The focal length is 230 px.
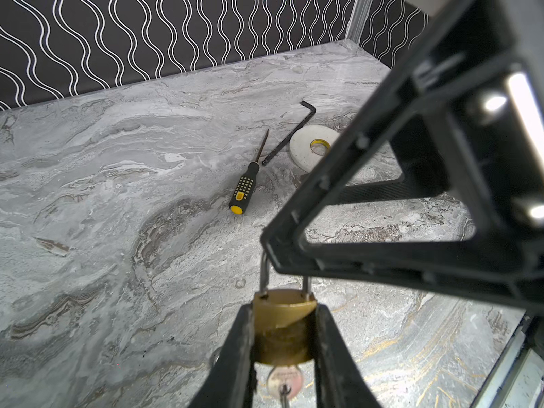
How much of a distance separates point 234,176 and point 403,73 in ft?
1.177

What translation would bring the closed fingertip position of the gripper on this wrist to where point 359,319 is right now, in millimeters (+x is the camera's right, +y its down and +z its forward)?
(107, 92, 195)

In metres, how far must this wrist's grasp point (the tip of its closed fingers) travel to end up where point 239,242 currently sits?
0.241

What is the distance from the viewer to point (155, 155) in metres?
0.398

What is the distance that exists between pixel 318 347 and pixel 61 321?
1.059 ft

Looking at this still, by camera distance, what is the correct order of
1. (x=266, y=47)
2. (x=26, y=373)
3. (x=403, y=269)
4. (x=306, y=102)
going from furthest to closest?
(x=266, y=47)
(x=306, y=102)
(x=26, y=373)
(x=403, y=269)

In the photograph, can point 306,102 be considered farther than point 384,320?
Yes

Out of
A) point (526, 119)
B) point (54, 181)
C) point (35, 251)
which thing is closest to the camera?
point (526, 119)

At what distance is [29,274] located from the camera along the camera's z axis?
0.294 metres

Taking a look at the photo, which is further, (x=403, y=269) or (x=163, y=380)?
(x=163, y=380)

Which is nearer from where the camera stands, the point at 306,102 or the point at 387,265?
the point at 387,265

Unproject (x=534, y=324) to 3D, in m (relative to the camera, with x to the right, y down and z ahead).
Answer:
(0.357, 0.153, 0.295)

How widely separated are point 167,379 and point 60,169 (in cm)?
32.9

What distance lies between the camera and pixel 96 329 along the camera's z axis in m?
0.271

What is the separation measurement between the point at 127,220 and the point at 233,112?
0.889 feet

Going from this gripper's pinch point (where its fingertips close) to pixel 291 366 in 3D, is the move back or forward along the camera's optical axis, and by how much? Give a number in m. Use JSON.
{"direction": "back", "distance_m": 0.023}

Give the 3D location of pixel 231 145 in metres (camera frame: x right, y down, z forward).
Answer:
(-0.075, -0.102, 0.425)

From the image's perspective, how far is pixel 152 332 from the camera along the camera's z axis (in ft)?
0.893

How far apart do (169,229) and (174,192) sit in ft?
0.195

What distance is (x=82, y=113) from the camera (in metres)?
0.435

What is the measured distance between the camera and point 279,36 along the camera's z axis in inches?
24.49

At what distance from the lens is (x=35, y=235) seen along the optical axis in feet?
1.042

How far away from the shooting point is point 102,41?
0.450 m

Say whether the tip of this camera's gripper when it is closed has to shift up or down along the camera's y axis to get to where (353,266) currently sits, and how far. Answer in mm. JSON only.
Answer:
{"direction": "up", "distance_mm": 29}

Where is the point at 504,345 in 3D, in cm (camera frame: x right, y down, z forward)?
(30.1, 17.1, 28.5)

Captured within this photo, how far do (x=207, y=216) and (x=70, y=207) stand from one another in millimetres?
186

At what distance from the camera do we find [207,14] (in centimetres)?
50.4
